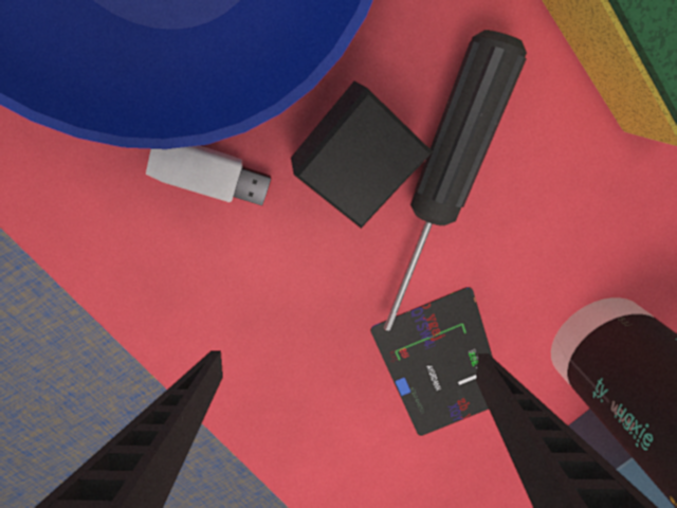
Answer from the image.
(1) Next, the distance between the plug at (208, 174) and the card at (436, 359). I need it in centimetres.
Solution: The actual distance between the plug at (208, 174) and the card at (436, 359) is close to 14.6 centimeters.
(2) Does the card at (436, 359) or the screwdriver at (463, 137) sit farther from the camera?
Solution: Comparing how far the card at (436, 359) and the screwdriver at (463, 137) are from the camera, the farther is the card.
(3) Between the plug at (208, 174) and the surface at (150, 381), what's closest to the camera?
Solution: Of the plug at (208, 174) and the surface at (150, 381), the shallower in depth is the plug at (208, 174).
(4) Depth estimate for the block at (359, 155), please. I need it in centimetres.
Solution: The depth at the block at (359, 155) is 15.1 centimeters.
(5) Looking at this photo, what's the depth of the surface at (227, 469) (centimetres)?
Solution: From the lens, the surface at (227, 469) is about 121.8 centimeters away.
